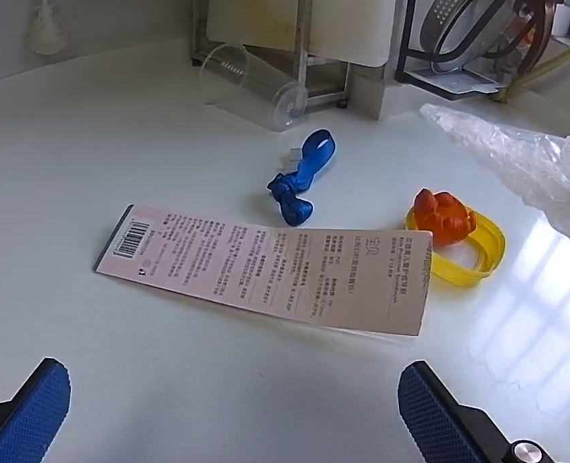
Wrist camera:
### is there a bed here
No

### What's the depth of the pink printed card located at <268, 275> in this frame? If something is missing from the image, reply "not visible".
22.6 cm

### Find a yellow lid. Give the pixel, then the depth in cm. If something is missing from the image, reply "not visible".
<481, 261>, 27.1 cm

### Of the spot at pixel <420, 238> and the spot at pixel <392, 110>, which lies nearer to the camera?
The spot at pixel <420, 238>

